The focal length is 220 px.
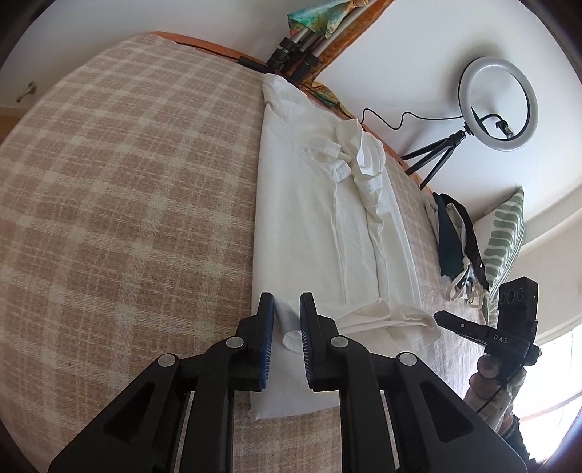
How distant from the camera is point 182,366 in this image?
0.214 feet

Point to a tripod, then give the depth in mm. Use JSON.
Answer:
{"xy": [450, 143], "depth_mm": 410}

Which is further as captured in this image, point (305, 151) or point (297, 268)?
point (305, 151)

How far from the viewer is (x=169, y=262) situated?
0.12m

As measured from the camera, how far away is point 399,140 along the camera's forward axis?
0.51 m

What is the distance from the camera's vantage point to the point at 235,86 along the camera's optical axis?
23.9 centimetres

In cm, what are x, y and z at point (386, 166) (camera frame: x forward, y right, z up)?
(40.8, 20.3, 15.3)

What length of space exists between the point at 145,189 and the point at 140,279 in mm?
64

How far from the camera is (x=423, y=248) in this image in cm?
35.4

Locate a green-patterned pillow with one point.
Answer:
(506, 237)

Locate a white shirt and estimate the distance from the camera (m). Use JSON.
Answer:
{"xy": [320, 218], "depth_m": 0.202}

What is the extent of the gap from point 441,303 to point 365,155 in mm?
290

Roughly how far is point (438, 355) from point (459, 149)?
59.2cm

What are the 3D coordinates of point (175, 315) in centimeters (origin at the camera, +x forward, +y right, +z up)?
(11.2, -6.4, -4.3)

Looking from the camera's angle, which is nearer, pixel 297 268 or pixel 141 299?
pixel 141 299

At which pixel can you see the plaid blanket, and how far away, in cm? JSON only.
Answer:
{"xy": [127, 182], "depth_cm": 12.4}

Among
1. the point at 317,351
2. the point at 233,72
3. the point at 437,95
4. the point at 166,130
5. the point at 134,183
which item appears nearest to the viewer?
the point at 317,351

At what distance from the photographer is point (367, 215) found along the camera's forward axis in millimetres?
258

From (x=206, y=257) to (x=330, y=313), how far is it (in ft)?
0.33

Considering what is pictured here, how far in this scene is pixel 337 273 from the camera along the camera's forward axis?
18.8 centimetres

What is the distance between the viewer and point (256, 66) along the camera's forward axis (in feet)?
0.96
